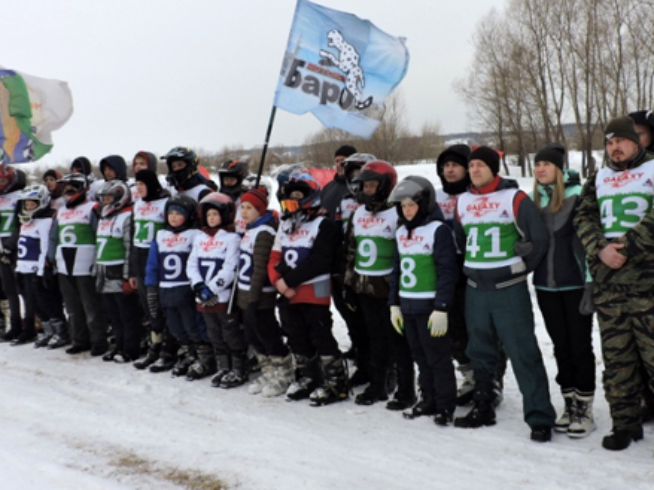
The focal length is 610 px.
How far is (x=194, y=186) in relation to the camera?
8.55m

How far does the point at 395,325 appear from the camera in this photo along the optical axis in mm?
5586

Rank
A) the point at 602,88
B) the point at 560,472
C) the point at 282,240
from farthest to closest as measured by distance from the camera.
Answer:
the point at 602,88
the point at 282,240
the point at 560,472

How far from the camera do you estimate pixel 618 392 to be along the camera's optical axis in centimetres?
466

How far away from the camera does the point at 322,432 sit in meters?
5.49

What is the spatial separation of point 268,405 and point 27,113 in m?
7.56

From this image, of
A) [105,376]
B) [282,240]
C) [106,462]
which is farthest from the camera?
[105,376]

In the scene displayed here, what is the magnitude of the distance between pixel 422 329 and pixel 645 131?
2.54m

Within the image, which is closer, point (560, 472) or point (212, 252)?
point (560, 472)

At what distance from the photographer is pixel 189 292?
726cm

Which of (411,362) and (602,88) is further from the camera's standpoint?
(602,88)

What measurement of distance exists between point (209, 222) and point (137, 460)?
2.64 metres

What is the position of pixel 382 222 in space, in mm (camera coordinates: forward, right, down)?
(5797, 540, -220)

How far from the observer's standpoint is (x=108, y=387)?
723 cm

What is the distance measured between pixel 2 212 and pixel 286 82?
5.32 m

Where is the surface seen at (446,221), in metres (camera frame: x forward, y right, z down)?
(5.48, 1.10, -0.22)

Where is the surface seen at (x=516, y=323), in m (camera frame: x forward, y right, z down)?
(4.99, 1.58, 0.65)

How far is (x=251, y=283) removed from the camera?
651 centimetres

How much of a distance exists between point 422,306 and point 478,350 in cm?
61

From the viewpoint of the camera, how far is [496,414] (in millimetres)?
5587

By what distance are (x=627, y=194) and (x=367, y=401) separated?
3.17 metres

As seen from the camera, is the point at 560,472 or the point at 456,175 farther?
the point at 456,175

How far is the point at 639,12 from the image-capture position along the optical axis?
84.7 feet
